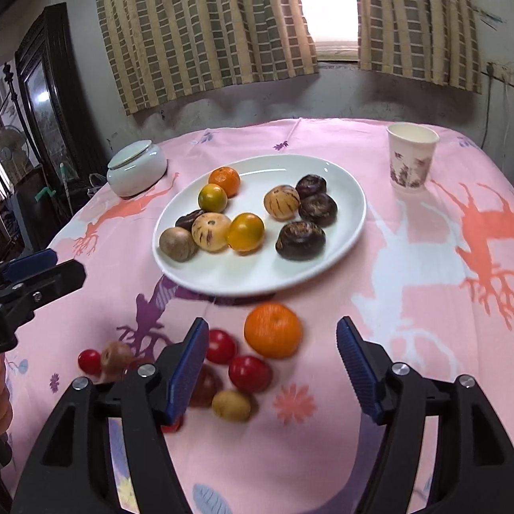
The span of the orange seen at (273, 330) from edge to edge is 45 mm.
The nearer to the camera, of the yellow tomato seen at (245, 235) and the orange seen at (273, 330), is the orange.
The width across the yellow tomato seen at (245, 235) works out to 36 mm.
